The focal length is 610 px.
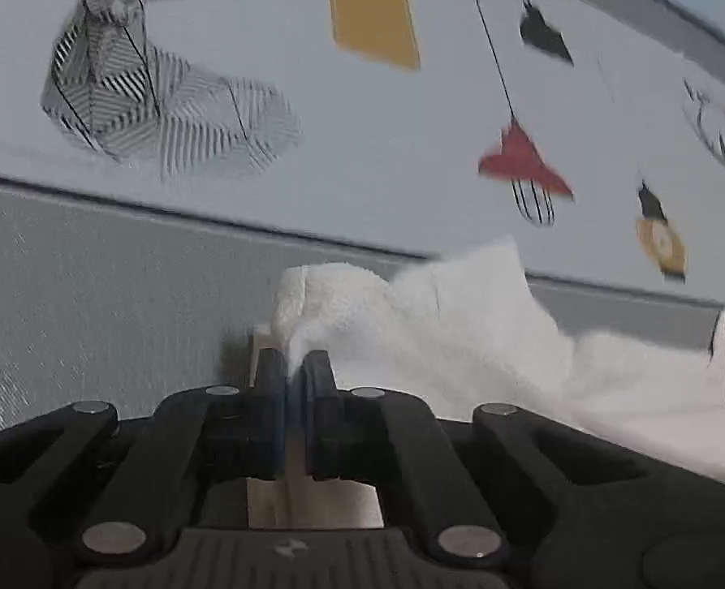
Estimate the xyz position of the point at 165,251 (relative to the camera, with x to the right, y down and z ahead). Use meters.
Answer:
(-0.078, -0.016, 0.230)

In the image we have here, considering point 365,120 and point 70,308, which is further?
point 365,120

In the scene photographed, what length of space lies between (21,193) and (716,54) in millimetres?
832

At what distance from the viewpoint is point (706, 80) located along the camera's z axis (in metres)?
0.611

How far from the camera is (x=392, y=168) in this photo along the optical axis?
1.000ft

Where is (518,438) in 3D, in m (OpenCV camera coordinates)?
(0.025, 0.023, 0.093)

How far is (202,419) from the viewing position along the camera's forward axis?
9.8 cm

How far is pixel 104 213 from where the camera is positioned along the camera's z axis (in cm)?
22.2

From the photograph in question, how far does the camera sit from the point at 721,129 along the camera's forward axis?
56.9 cm

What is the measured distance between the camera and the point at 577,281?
0.343 m

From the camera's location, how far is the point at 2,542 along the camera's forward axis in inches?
2.19

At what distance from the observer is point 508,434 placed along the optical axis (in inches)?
3.72

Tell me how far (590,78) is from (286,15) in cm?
27.4

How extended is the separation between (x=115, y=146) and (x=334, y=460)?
18.5 cm

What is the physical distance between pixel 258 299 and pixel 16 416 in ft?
0.348

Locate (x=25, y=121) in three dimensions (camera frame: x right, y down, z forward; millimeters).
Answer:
(-140, -70, 217)

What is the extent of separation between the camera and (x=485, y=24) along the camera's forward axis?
40.9 cm

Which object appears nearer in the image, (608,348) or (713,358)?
(608,348)

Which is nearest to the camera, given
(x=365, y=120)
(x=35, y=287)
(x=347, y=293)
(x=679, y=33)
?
(x=347, y=293)

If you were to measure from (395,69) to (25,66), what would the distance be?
20.7 centimetres

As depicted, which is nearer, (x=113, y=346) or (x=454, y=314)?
(x=113, y=346)

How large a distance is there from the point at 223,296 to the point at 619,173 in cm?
31.7

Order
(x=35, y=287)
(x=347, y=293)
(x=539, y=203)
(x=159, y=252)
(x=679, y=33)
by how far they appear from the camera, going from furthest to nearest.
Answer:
1. (x=679, y=33)
2. (x=539, y=203)
3. (x=159, y=252)
4. (x=35, y=287)
5. (x=347, y=293)
